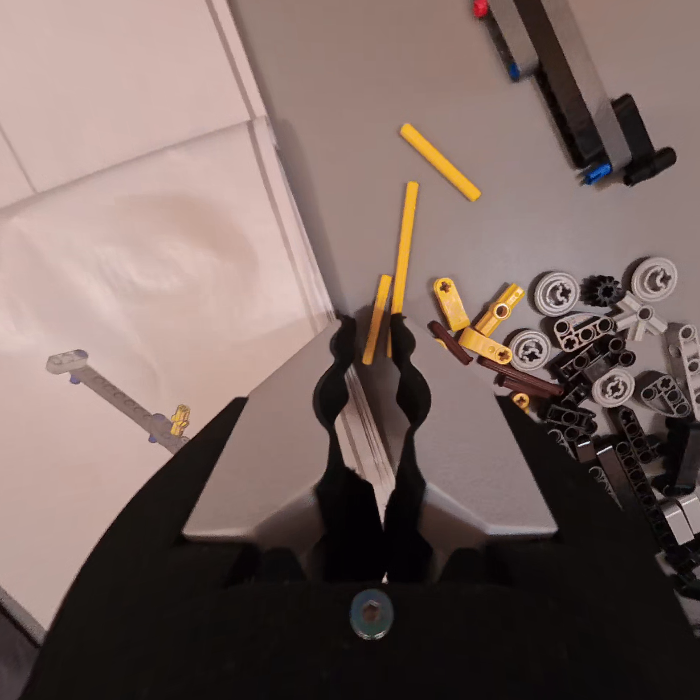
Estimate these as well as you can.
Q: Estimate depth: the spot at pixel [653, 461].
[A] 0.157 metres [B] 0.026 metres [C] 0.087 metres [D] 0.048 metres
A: [A]
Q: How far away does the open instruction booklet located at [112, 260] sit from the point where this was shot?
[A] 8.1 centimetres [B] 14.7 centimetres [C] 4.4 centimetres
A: [B]
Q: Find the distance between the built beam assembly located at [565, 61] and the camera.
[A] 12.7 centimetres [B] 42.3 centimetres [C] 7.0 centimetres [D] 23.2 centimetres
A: [A]
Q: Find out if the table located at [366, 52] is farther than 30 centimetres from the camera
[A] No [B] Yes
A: [A]
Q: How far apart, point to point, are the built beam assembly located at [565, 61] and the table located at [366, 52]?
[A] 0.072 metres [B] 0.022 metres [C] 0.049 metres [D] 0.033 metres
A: [A]
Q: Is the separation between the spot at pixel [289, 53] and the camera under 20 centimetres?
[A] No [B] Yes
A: [B]
